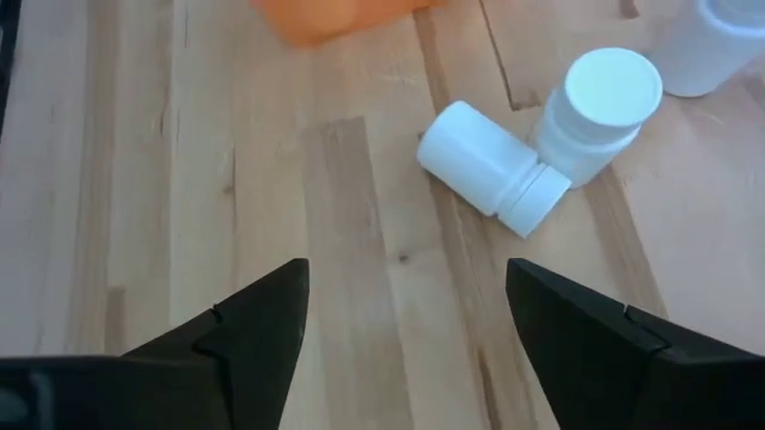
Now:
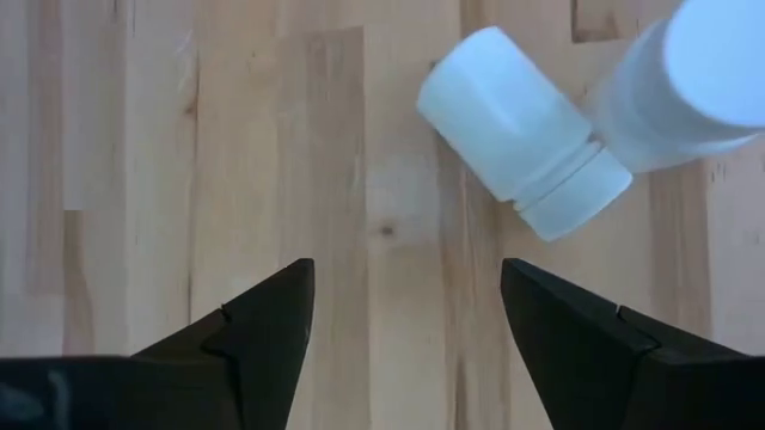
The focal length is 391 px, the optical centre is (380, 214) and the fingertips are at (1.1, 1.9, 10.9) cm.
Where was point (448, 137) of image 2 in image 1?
[442, 175]
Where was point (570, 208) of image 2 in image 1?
[535, 207]
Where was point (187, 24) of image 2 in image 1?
[223, 129]
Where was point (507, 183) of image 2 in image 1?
[489, 199]
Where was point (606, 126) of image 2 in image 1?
[546, 152]
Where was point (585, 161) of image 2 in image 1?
[537, 175]
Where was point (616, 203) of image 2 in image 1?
[565, 200]
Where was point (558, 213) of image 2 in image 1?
[528, 212]
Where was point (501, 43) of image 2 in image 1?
[468, 108]
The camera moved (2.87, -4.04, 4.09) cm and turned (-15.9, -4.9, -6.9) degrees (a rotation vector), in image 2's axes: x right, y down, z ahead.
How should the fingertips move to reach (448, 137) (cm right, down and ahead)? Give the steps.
In image 1: (442, 175)
Lens distortion: small
Corrected for the turn = (442, 175) rotated by (15.9, 4.9, 6.9) degrees = (494, 68)
Disparity in y = 68 - 137 = -69 px
Pixels from centre = 68 - 214 = -146 px
Depth = (focal length · move down - pixels from centre · move ahead) / disparity = (391 · (-4.04) - (-146) · 4.09) / (-69) = (-1579.64 - (-597.14)) / (-69) = -982.5 / (-69) = 14.2 cm
Right of the camera = (x - centre x) · depth / focal length = (448 - 380) · 14.2 / 391 = 2.5 cm
Down from the camera = (y - centre y) · depth / focal length = (137 - 214) · 14.2 / 391 = -2.8 cm
From the fingertips = (right, down, depth) - fingertips = (2.5, -2.8, 14.2) - (1.1, 1.9, 10.9) = (1.4, -4.7, 3.3) cm
Between the fingers? no
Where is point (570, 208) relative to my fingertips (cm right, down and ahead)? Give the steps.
In image 1: (535, 207)
Lens distortion: small
Corrected for the turn = (535, 207) rotated by (15.9, 4.9, 6.9) degrees = (589, 116)
Disparity in y = 116 - 208 = -92 px
Pixels from centre = 116 - 214 = -98 px
Depth = (focal length · move down - pixels from centre · move ahead) / disparity = (391 · (-4.04) - (-98) · 4.09) / (-92) = (-1579.64 - (-400.82)) / (-92) = -1178.82 / (-92) = 12.8 cm
Right of the camera = (x - centre x) · depth / focal length = (570 - 380) · 12.8 / 391 = 6.2 cm
Down from the camera = (y - centre y) · depth / focal length = (208 - 214) · 12.8 / 391 = -0.2 cm
From the fingertips = (right, down, depth) - fingertips = (6.2, -0.2, 12.8) - (1.1, 1.9, 10.9) = (5.1, -2.1, 1.9) cm
Between the fingers? no
